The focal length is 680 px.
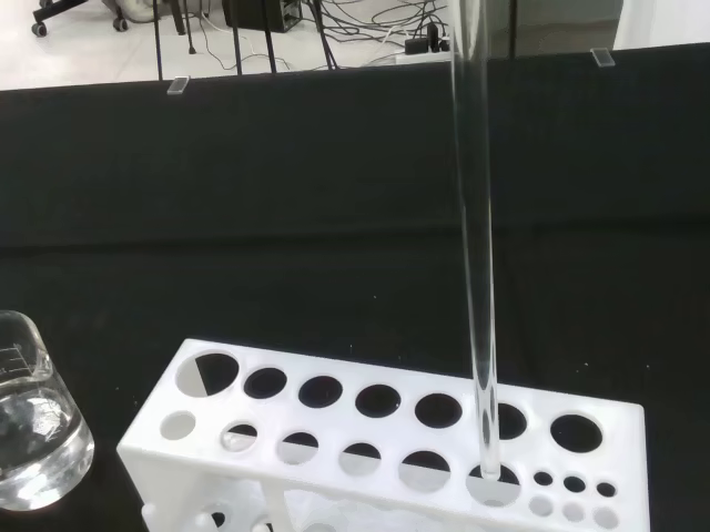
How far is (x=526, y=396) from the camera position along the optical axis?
0.312m

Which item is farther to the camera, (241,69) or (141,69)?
(141,69)

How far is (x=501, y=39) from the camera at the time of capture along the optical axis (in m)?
2.147

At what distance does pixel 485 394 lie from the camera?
31.3 centimetres

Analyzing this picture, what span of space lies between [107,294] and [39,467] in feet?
0.590

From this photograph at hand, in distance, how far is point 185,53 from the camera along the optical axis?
108.27 inches

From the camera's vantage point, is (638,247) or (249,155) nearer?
(638,247)

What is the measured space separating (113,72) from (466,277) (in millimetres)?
2543

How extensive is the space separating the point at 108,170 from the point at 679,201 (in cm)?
52.7

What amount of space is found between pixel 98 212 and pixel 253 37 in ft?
7.762

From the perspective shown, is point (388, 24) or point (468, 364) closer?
point (468, 364)

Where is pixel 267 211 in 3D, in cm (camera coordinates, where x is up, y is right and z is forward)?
(5.0, -8.0, 60.1)

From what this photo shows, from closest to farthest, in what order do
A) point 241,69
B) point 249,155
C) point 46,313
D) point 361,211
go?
point 46,313, point 361,211, point 249,155, point 241,69

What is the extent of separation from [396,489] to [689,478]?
7.55 inches

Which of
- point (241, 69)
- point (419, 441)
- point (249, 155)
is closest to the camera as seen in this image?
point (419, 441)

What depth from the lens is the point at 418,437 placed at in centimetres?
30.0

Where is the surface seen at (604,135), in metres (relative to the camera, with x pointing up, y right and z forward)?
(0.126, 0.235, 0.653)

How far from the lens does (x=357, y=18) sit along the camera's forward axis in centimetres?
289.2

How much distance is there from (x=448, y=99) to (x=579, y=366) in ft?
1.273

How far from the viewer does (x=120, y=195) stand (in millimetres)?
639

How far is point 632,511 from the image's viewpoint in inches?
10.45

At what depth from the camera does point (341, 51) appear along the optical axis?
2.678 meters

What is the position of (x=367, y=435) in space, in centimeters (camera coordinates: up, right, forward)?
(-7.5, 0.4, 30.2)
